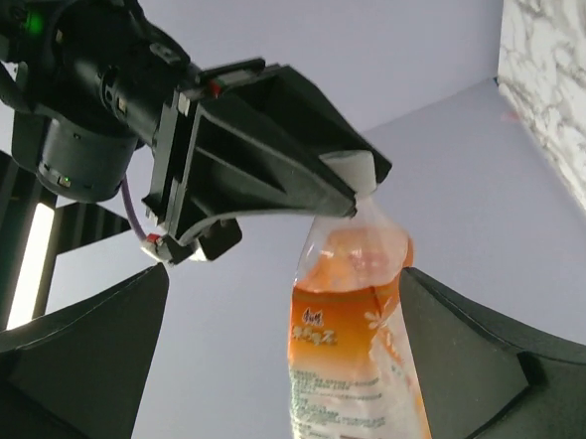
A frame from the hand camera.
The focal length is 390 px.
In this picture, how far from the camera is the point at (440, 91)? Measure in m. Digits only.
0.864
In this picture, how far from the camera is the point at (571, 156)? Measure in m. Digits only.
0.622
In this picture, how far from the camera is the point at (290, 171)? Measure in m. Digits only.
0.176
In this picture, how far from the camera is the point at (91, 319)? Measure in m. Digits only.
0.096
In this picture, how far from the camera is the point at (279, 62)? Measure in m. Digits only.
0.734
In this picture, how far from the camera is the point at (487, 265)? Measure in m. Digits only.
0.679
